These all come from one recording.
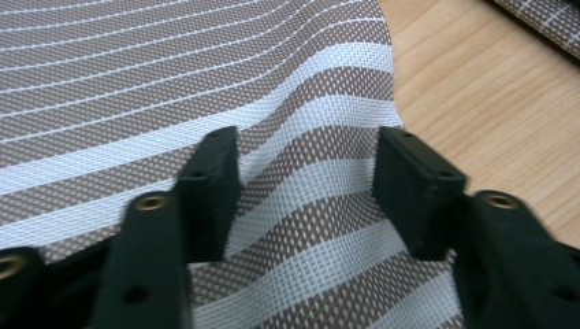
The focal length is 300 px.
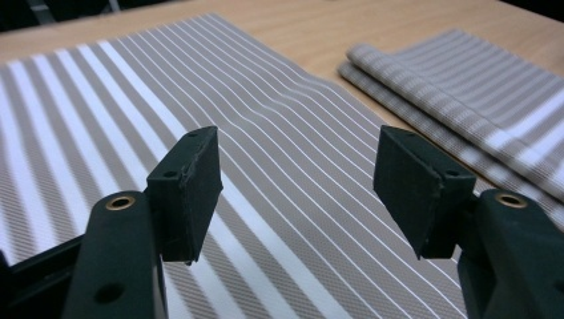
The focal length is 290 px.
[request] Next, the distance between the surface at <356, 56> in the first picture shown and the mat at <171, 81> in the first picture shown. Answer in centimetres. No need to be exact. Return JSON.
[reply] {"value_cm": 8}
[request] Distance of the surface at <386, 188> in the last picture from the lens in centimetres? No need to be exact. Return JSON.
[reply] {"value_cm": 10}
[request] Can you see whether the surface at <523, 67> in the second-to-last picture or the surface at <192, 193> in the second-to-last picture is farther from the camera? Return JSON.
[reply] {"value": "surface at <523, 67> in the second-to-last picture"}
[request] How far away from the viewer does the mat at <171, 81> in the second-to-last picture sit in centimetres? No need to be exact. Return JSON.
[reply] {"value_cm": 13}
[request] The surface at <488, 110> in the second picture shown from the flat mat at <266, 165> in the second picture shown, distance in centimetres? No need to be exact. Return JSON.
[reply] {"value_cm": 23}
